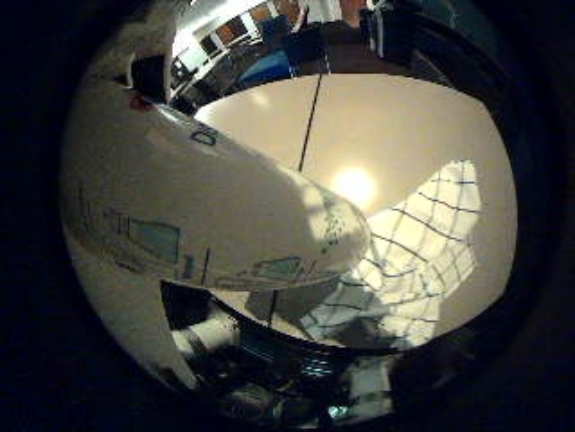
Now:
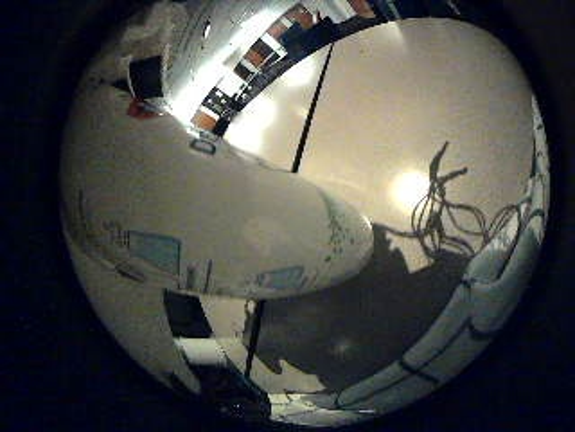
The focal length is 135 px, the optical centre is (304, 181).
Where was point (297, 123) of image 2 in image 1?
[295, 148]
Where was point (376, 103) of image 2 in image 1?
[341, 152]
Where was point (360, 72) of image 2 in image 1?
[337, 124]
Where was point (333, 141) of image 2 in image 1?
[319, 168]
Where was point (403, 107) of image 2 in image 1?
[353, 158]
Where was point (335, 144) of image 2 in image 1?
[320, 170]
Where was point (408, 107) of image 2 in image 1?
[355, 159]
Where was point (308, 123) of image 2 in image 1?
[302, 151]
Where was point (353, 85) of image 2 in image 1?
[331, 134]
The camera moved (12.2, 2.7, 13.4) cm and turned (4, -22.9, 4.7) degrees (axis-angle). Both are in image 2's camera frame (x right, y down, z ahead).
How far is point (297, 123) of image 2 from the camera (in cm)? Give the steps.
Same point in image 1: (295, 148)
Lens distortion: small
Corrected for the turn = (295, 148) rotated by (-4, 22.9, -4.7) degrees = (348, 155)
Disparity in x = 348 - 297 = 51 px
Pixels from centre = 348 - 304 = 44 px
Depth = (focal length * move right - pixels from centre * move ahead) / disparity = (135 * 12.2 - 44 * 13.4) / 51 = (1647 - 589.6) / 51 = 1057.4 / 51 = 20.7 cm
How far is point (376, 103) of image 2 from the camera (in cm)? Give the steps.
Same point in image 1: (341, 152)
Lens distortion: too large to triangulate
Depth by eye ~ 12.7 cm
